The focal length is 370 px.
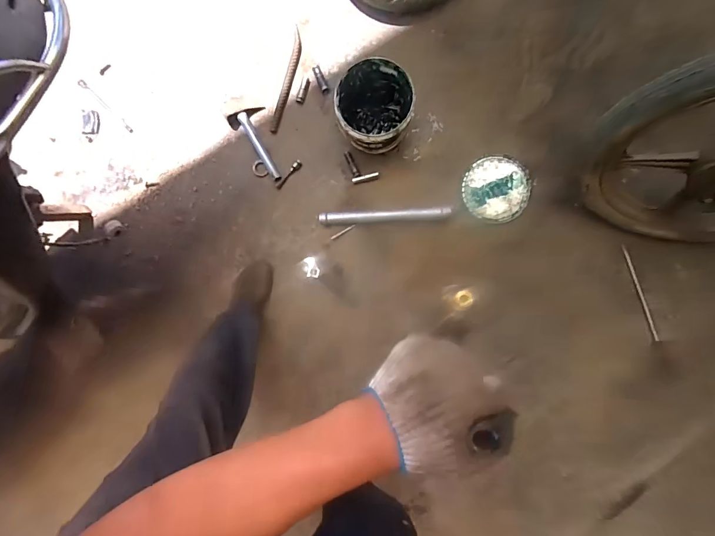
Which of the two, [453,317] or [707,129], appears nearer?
[453,317]

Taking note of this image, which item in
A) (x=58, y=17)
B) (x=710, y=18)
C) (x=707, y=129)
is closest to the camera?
(x=58, y=17)

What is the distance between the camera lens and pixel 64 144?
1163 mm

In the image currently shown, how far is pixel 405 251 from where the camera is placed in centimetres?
110.5

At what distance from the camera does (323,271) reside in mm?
1121

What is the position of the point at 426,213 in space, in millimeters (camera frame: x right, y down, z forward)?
(199, -160, 1085)

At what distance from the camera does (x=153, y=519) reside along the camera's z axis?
0.839ft

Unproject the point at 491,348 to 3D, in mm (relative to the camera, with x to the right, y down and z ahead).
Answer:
(408, 245, 1134)

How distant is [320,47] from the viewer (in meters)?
1.14

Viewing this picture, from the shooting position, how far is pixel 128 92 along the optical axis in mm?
1160

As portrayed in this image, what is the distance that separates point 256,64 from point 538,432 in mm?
1401

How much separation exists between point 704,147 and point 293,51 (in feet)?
3.50

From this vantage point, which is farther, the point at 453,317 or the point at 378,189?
the point at 378,189

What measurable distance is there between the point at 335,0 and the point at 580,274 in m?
1.10

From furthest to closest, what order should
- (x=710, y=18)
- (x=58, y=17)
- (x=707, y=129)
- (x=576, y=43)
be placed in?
(x=576, y=43), (x=710, y=18), (x=707, y=129), (x=58, y=17)

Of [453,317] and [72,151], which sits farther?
[72,151]

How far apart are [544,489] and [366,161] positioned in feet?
3.58

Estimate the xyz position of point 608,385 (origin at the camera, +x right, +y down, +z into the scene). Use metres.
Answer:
(0.677, 0.316, 1.008)

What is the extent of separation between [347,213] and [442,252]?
30.0cm

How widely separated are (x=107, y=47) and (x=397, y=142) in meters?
0.96

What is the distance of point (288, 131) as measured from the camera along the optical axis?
1.13 m

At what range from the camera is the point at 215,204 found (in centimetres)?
112.8

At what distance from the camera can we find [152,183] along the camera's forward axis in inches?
45.21
